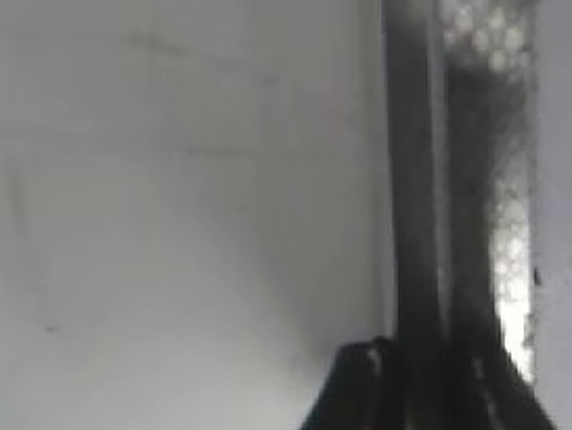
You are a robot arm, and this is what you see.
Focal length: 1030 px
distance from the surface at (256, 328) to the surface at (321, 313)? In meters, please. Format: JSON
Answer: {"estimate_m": 0.008}
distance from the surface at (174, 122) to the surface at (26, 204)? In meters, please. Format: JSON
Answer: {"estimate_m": 0.018}
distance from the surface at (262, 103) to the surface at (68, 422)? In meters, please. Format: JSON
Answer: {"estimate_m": 0.045}
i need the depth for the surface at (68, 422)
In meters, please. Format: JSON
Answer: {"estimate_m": 0.123}
